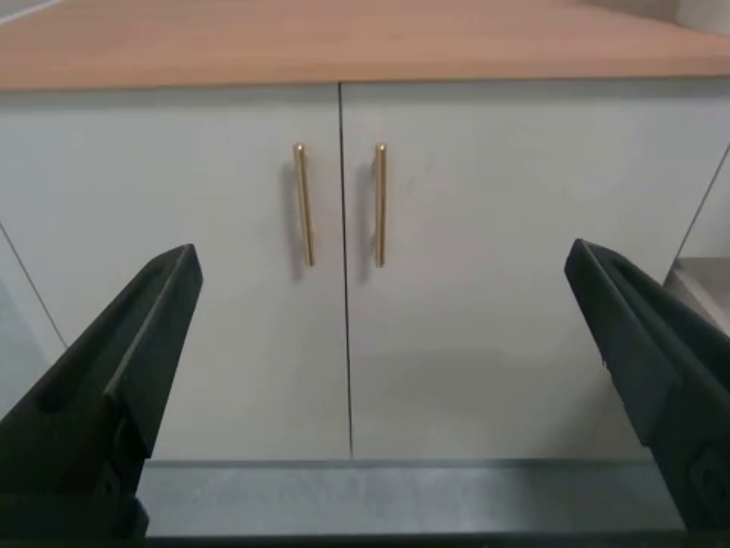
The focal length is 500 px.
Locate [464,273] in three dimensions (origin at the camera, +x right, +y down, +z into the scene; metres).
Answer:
(0.121, -0.001, 0.605)

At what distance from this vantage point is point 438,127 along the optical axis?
0.488 m

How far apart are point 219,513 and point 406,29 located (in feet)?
2.758

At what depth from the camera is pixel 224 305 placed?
2.059ft

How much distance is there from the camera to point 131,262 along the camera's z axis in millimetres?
582

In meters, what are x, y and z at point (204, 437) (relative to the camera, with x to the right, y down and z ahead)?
(-0.265, 0.271, 0.806)

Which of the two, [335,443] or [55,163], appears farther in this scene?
[335,443]

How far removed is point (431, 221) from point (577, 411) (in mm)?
446

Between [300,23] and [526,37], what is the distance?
26.5 cm

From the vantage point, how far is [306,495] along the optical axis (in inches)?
35.55

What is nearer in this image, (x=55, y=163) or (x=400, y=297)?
(x=55, y=163)

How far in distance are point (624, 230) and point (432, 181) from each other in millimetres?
233

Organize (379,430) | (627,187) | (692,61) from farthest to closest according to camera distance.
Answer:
(379,430) → (627,187) → (692,61)

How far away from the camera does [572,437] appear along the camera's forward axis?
830 mm

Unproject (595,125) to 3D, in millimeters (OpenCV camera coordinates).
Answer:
(227, -146, 491)

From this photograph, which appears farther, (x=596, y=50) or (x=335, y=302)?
(x=335, y=302)

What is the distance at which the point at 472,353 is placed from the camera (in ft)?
2.283

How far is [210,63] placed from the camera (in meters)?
0.444

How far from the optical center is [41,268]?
585 millimetres

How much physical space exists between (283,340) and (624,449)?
2.055 feet

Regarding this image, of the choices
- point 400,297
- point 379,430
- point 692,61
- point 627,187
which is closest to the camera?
point 692,61

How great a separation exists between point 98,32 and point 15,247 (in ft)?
0.884

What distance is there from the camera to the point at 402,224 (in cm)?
55.9
